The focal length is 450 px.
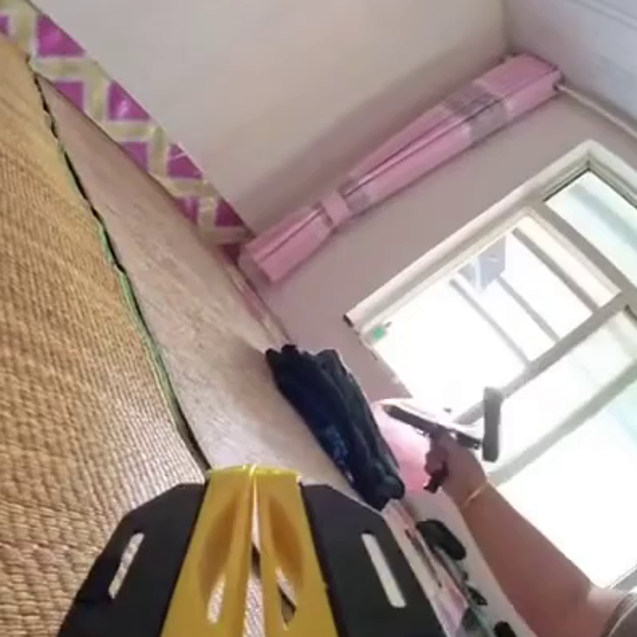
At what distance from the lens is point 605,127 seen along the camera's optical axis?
263.8cm

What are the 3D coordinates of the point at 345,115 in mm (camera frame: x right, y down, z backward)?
(179, -1256, -2747)

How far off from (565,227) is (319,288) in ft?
4.99

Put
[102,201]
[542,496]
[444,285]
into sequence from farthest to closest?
[444,285], [542,496], [102,201]

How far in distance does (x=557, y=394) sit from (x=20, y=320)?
7.893ft

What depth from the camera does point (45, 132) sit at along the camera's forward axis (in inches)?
33.57

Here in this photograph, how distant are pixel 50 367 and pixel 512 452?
223.9 centimetres

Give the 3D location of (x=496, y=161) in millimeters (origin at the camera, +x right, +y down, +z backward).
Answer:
(1099, -1024, -2762)

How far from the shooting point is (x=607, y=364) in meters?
2.17

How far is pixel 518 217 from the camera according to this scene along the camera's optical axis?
106.77 inches

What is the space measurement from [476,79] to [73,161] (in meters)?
2.77

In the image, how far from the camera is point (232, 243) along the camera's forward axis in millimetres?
2923

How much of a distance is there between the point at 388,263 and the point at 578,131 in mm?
1606

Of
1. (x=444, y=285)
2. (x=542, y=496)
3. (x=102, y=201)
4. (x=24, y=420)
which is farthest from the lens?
(x=444, y=285)

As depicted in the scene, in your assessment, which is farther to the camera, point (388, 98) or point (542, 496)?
point (388, 98)

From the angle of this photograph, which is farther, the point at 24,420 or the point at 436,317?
the point at 436,317

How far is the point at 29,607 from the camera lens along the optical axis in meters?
0.14

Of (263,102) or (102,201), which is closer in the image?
(102,201)

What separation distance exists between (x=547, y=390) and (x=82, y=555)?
7.913 ft

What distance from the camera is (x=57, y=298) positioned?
1.211 feet

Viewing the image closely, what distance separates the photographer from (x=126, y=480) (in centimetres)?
27.1

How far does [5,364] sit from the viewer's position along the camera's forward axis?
0.800 feet

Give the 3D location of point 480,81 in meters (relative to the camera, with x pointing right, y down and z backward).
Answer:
(1.055, -1.604, -2.807)
